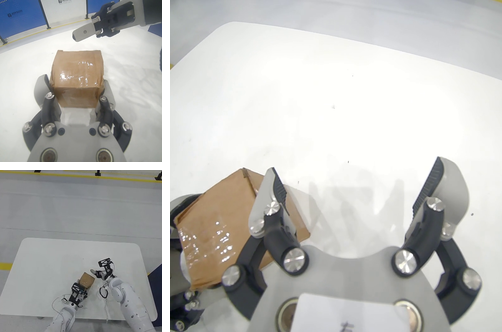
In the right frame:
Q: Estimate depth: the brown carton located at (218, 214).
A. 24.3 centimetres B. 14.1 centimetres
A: B
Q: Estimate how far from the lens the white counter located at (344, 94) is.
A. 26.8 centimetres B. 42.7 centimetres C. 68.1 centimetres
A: A
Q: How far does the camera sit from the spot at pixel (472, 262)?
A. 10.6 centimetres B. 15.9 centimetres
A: B
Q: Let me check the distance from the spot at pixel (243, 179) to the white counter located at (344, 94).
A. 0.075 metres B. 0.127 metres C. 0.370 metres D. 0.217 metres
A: D
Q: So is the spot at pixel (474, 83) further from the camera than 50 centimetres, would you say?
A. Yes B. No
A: B
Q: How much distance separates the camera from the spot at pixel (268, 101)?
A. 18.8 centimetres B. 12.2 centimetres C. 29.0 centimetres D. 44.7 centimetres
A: C
